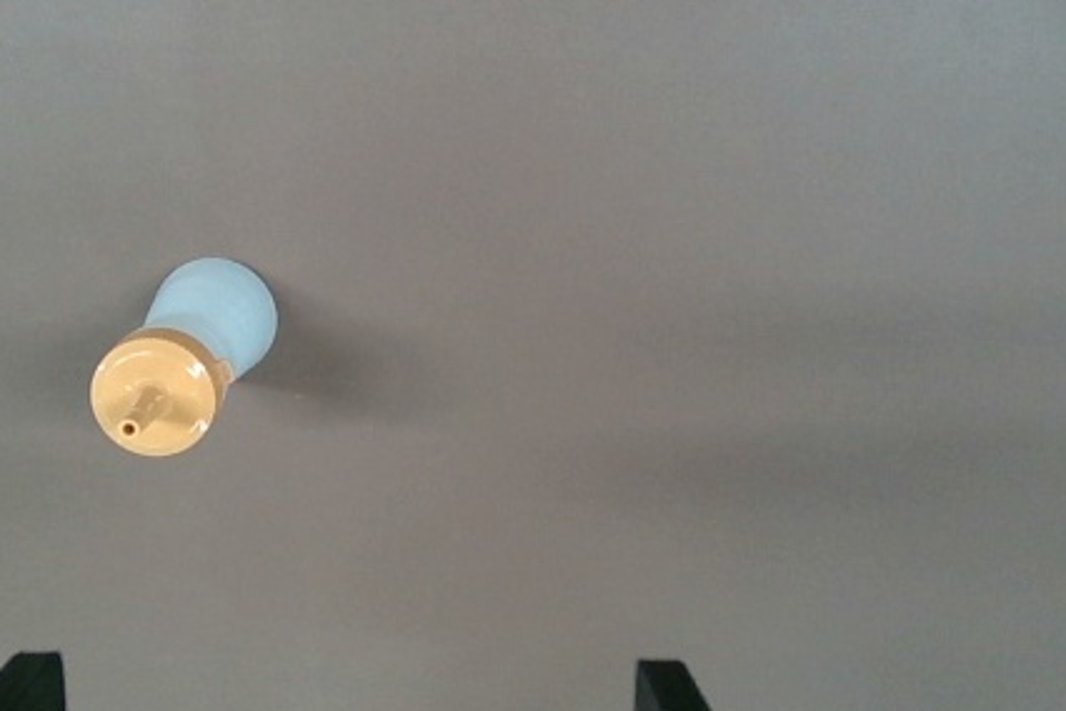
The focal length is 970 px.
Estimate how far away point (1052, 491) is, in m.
0.584
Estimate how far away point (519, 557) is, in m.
0.597
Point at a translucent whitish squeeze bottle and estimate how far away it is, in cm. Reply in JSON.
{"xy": [206, 334], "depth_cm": 44.0}
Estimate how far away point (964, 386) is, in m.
0.568
